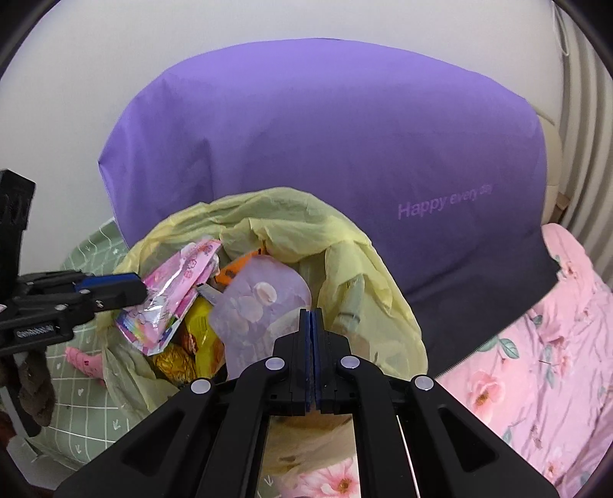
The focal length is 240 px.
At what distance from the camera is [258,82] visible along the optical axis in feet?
0.705

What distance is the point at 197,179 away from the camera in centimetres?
25.0

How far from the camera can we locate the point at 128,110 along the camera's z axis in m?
0.213

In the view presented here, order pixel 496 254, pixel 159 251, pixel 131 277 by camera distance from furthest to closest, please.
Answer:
1. pixel 496 254
2. pixel 159 251
3. pixel 131 277

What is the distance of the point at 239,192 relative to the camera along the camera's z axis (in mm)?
246

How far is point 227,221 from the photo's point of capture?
0.210m

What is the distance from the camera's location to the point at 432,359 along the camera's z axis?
13.54 inches

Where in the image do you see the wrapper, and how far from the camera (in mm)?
(169,303), 160 mm

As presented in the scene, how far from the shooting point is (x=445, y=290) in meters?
0.433

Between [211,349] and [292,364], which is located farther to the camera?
[211,349]

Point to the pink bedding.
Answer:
[536,364]

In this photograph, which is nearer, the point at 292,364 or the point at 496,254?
the point at 292,364

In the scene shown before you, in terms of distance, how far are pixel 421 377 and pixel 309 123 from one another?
0.258m

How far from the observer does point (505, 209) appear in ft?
1.383

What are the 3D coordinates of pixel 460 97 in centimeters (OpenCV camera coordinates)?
(27.0, -27.9, 28.0)

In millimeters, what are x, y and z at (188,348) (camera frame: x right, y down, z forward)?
(-90, 70, 155)

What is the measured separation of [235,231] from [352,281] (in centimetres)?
12.0

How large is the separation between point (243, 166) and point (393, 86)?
231 mm

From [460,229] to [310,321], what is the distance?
1.398ft

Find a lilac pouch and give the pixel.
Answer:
(261, 307)
